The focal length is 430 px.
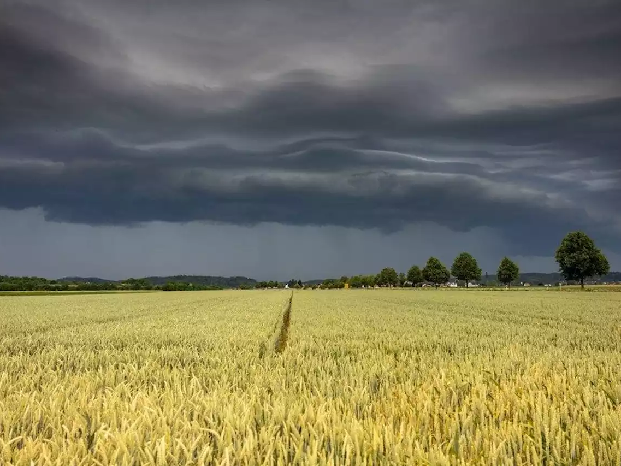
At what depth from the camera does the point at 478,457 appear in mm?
2819

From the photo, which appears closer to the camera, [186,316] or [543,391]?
[543,391]

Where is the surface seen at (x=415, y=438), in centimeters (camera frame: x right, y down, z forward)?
(79, 154, 325)

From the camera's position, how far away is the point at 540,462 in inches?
106

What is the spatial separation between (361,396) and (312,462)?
1.98 m

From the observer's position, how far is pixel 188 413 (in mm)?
3750

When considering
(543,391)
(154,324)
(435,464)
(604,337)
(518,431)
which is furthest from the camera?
(154,324)

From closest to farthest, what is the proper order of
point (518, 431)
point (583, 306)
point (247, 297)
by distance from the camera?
point (518, 431) < point (583, 306) < point (247, 297)

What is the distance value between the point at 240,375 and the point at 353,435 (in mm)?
2982

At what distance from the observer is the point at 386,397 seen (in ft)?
15.3

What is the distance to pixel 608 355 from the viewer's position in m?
7.70

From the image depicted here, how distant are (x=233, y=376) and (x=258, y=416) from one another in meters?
2.06

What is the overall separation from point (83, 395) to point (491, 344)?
777cm

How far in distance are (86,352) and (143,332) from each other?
373 centimetres

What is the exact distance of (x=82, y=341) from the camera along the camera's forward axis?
10.1 meters

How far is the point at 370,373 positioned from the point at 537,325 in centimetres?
1119

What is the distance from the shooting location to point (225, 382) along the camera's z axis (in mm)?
5103

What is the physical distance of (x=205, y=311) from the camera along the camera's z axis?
77.4 ft

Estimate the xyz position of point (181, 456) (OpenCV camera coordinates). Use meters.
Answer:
(-0.85, 1.48, 2.87)

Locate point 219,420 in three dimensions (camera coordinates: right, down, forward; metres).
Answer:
(-0.76, 1.57, 3.64)

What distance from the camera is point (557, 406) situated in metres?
4.23

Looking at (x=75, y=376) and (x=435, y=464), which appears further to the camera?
(x=75, y=376)
